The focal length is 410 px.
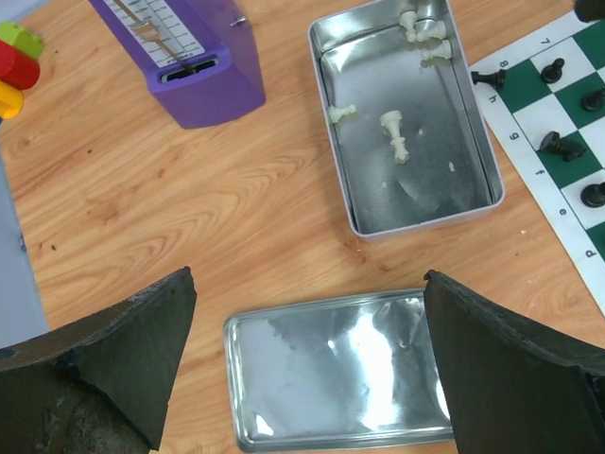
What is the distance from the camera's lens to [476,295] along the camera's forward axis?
115 mm

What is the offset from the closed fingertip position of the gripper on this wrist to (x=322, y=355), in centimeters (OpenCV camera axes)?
(1.5, 9.1, 20.1)

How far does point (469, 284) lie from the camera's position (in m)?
0.331

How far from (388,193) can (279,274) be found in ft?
0.399

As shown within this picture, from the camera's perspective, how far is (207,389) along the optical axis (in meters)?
0.375

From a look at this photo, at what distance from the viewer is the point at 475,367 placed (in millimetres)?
103

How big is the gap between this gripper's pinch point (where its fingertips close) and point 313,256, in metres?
0.219

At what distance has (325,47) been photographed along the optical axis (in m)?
0.383

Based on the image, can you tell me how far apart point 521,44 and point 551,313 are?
22.8cm

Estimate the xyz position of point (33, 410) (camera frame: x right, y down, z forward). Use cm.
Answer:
(-4.1, 2.8, 6.3)

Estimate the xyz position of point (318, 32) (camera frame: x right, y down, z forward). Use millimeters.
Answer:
(14, -170, 359)

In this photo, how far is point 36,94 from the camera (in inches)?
18.70

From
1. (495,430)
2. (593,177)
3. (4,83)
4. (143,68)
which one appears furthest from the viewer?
(4,83)

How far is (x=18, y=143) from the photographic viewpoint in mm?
472

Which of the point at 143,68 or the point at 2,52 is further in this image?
the point at 2,52

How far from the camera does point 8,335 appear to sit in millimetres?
419

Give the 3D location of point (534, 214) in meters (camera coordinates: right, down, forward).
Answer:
(0.189, -0.010, 0.326)

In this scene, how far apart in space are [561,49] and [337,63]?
193 mm

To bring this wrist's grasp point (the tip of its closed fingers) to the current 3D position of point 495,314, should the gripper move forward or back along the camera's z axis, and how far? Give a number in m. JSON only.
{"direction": "back", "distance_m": 0.048}

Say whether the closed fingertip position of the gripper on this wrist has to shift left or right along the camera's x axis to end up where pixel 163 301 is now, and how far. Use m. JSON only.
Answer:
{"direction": "left", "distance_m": 0.042}

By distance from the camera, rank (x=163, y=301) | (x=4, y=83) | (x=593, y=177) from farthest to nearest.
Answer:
1. (x=4, y=83)
2. (x=593, y=177)
3. (x=163, y=301)

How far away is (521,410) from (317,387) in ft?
0.942

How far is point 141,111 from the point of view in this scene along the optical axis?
0.436 metres

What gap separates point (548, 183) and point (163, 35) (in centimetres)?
32.7

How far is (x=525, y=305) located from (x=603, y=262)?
6.7 cm

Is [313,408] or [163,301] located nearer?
[163,301]
